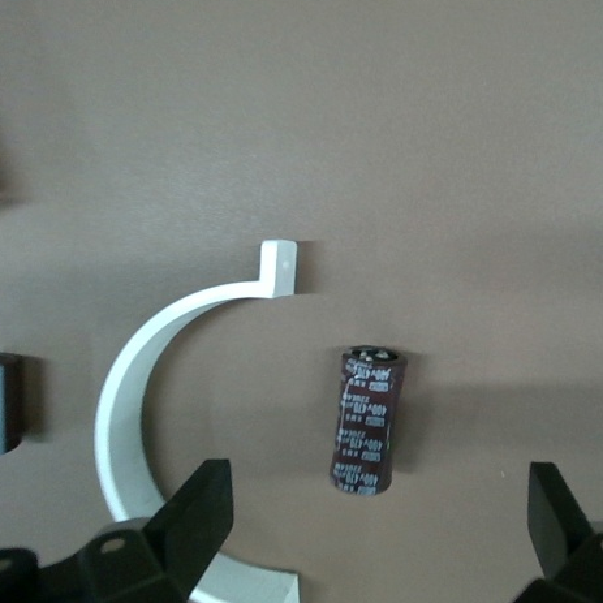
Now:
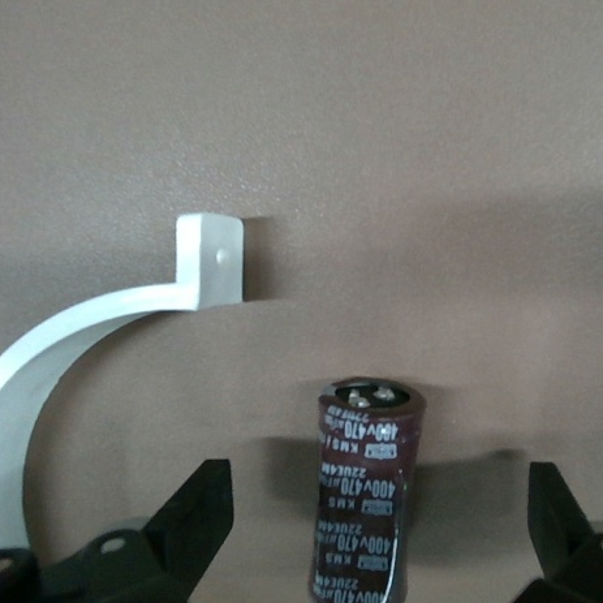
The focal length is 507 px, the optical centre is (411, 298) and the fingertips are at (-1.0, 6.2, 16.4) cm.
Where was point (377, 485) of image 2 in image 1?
[375, 407]
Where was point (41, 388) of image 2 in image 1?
[159, 347]
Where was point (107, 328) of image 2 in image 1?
[206, 308]
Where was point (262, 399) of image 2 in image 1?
[304, 356]
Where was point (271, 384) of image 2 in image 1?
[309, 347]
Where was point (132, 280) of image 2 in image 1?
[222, 277]
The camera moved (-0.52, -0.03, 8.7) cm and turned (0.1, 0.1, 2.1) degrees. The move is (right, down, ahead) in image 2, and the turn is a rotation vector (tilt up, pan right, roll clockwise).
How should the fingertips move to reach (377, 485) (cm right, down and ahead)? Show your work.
Same point in image 1: (375, 407)
Lens distortion: small
Without the rotation = (375, 407) rotated by (-0.1, -0.1, -2.1) degrees = (378, 409)
Parallax in y = 409 - 485 = -76 px
Pixels from centre = 409 - 298 = 111 px
Depth = (focal length · move down - pixels from centre · move ahead) / parallax = (507 · (-0.03) - 111 · 8.7) / (-76) = (-15.21 - 965.7) / (-76) = -980.91 / (-76) = 12.9 cm
Right of the camera = (x - centre x) · depth / focal length = (377 - 411) · 12.9 / 507 = -0.9 cm
Down from the camera = (y - centre y) · depth / focal length = (485 - 298) · 12.9 / 507 = 4.8 cm
Offset = (right, down, depth) - fingertips = (-0.9, 4.8, 12.9) - (-1.0, 6.2, 16.4) = (0.1, -1.4, -3.5) cm
Between the fingers? maybe
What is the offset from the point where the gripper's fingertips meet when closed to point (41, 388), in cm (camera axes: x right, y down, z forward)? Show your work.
Same point in image 1: (159, 347)
Lens distortion: small
Without the rotation = (159, 347) rotated by (-0.1, -0.1, -2.1) degrees = (160, 357)
Parallax in x = 160 - 41 = 119 px
Pixels from centre = 160 - 411 = -251 px
Depth = (focal length · move right - pixels from centre · move ahead) / parallax = (507 · (-0.52) - (-251) · 8.7) / 119 = (-263.64 - (-2183.7)) / 119 = 1920.06 / 119 = 16.1 cm
Right of the camera ≈ -11.9 cm
Down from the camera ≈ 2.9 cm
Offset = (right, down, depth) - fingertips = (-11.9, 2.9, 16.1) - (-1.0, 6.2, 16.4) = (-10.9, -3.3, -0.3) cm
Between the fingers? no
